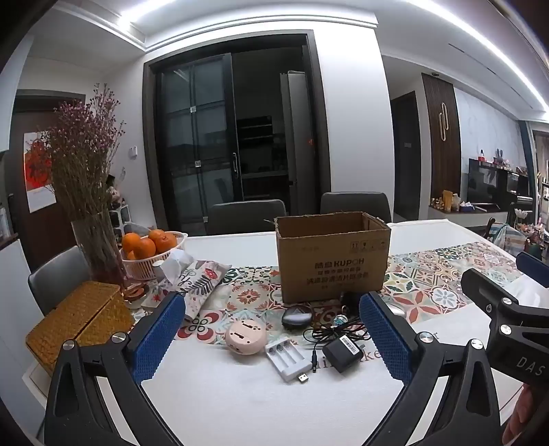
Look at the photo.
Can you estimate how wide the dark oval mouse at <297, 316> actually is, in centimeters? It's about 5.7 centimeters across.
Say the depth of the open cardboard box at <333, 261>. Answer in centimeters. Maybe 39.0 centimeters.
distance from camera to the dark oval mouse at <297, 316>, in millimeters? Looks like 359 millimeters.
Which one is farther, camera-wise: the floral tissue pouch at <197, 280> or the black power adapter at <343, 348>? That would be the floral tissue pouch.
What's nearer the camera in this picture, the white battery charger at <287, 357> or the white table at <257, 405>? The white table is nearer the lens.
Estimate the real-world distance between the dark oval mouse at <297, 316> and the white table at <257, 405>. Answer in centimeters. ~17.8 centimeters
